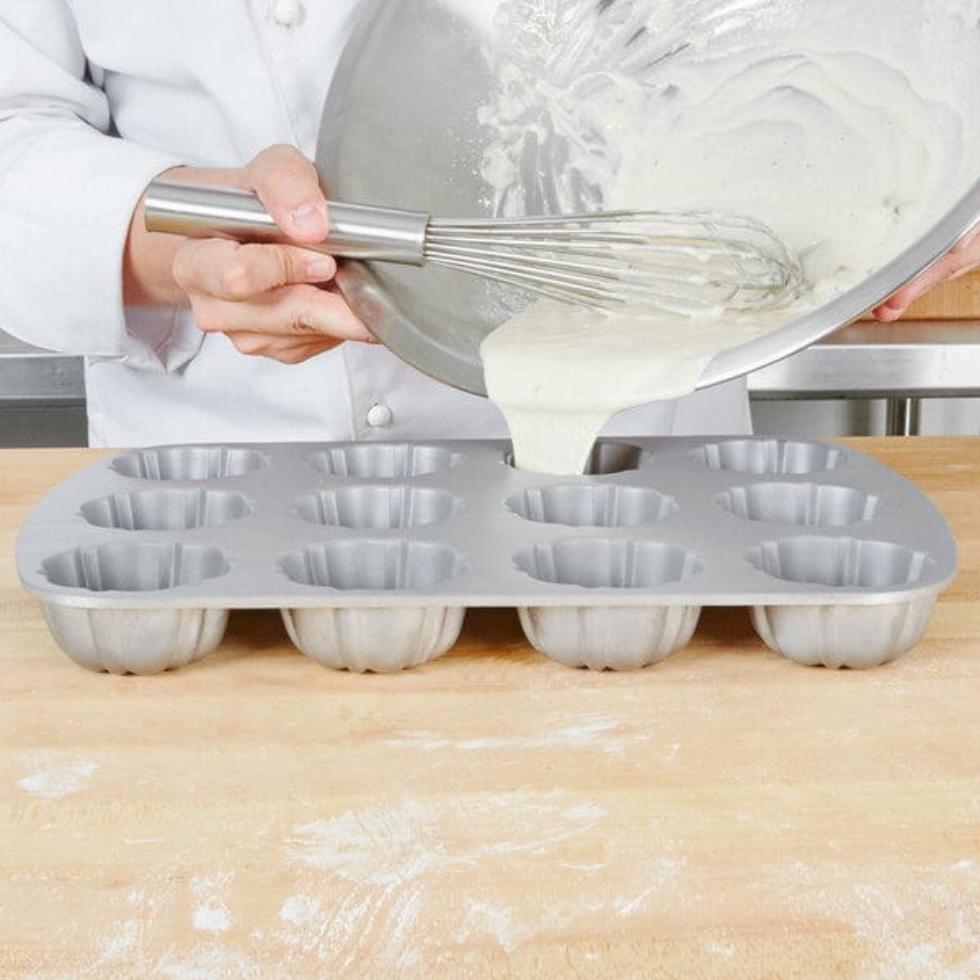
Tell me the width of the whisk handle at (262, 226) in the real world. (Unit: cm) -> 1.9 cm.
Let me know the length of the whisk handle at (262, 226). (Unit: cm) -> 11.9 cm.
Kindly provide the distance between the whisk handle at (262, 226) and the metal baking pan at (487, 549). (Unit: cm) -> 17.8 cm.
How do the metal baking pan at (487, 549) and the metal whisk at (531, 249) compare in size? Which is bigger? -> The metal baking pan.
